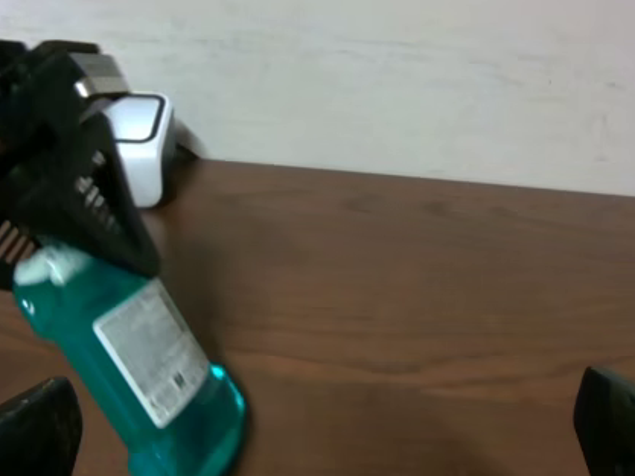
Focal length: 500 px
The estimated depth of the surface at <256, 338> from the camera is 345mm.
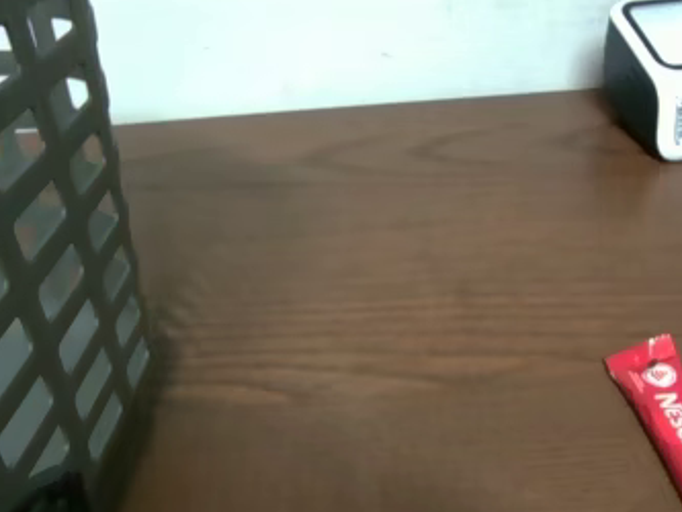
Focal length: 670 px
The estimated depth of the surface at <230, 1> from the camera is 550mm.
